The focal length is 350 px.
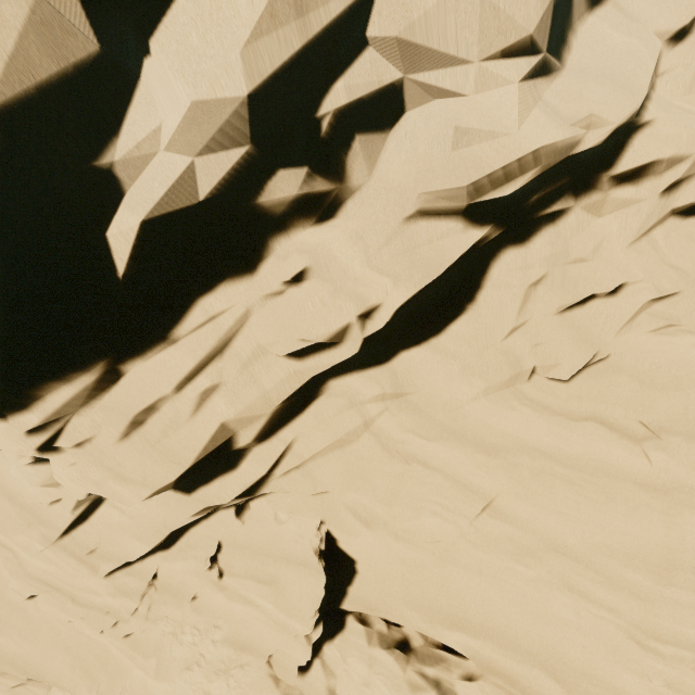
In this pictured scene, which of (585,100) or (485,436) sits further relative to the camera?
(485,436)

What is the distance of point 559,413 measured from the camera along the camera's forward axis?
8984 millimetres

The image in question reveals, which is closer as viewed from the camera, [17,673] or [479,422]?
[479,422]

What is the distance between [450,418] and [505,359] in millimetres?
1972

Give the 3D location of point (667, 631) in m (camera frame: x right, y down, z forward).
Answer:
(6.67, 5.92, 7.25)

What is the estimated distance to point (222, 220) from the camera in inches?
218

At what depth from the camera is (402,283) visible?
243 inches

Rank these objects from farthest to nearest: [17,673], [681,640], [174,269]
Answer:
[17,673]
[681,640]
[174,269]

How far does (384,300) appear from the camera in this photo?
20.6ft

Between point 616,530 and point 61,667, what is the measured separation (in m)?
17.2

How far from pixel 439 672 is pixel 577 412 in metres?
7.70

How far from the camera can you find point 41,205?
4238 mm

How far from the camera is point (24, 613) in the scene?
39.2ft

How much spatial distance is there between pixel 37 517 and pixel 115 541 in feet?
9.44

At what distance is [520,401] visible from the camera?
8.95m

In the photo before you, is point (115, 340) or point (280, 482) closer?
point (115, 340)

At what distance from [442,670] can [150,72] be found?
44.7 ft

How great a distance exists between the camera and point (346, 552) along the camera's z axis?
9.77 m

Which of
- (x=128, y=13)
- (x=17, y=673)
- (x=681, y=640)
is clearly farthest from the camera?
(x=17, y=673)

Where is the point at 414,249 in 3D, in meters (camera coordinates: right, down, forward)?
(1.17, -1.72, 6.09)

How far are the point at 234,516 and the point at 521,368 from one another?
8.88 meters

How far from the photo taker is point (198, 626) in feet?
32.4

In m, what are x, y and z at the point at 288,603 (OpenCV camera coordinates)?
(-1.52, 6.58, 8.94)
